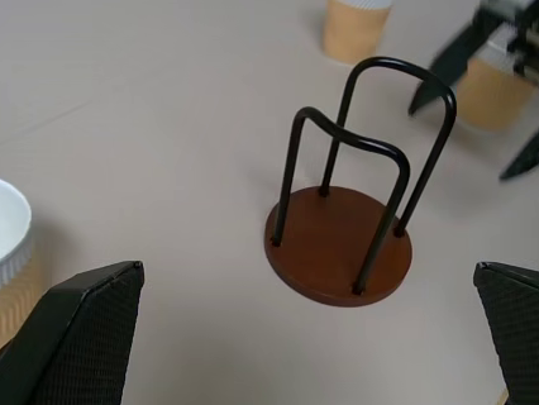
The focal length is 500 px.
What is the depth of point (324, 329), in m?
0.309
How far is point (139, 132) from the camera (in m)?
0.410
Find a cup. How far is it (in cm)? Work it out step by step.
Location: (348, 29)
Edge pixels: (327, 0), (385, 22)
Apparent size = sqrt((385 - 327)^2 + (22 - 0)^2) = 62 px
True size ≈ 6.0 cm
Distance from the camera = focal length * true size / apparent size = 500 * 6.0 / 62 = 48.4 cm
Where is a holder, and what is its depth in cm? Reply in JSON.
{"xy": [314, 253], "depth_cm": 33.4}
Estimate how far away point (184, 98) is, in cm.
44.5
